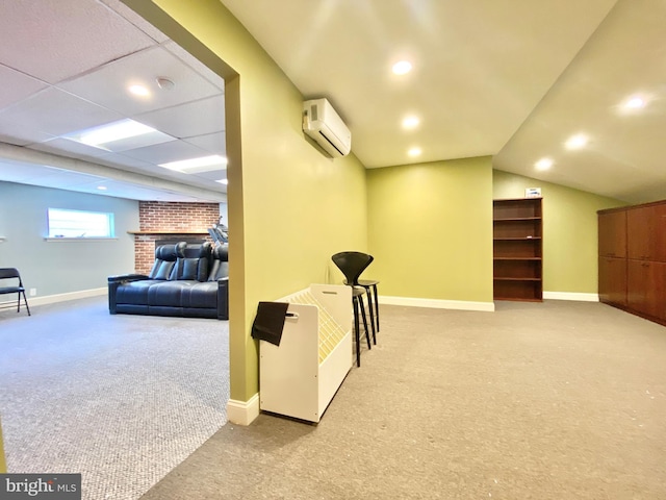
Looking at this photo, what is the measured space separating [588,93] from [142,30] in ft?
11.3

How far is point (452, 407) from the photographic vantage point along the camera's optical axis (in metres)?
1.73

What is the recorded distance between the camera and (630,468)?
1.25 m

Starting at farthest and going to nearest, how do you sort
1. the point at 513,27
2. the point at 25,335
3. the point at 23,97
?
the point at 25,335
the point at 23,97
the point at 513,27

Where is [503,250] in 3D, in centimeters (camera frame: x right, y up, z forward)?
(307, -1, 489)

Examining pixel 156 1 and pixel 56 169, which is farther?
pixel 56 169

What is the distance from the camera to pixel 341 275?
3.33 meters

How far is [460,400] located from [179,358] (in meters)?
2.42

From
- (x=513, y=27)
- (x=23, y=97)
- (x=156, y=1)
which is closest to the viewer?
(x=156, y=1)

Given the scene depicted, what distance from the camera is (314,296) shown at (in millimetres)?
2432

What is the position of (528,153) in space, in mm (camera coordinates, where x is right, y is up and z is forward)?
(2843, 1403, 3951)

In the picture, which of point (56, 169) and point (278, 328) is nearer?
point (278, 328)

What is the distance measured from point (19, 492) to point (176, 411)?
76cm

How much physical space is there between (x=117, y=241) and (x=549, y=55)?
787 centimetres

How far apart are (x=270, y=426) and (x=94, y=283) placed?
21.0 feet

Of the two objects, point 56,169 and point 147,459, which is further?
point 56,169

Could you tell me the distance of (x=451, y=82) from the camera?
2.18m

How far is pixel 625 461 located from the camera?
129cm

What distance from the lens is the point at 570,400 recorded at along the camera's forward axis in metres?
1.79

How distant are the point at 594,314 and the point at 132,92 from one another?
595 cm

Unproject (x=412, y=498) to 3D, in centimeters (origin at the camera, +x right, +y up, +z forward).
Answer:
(33, -102, 112)

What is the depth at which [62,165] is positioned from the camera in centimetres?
358

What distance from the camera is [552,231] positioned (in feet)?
15.8
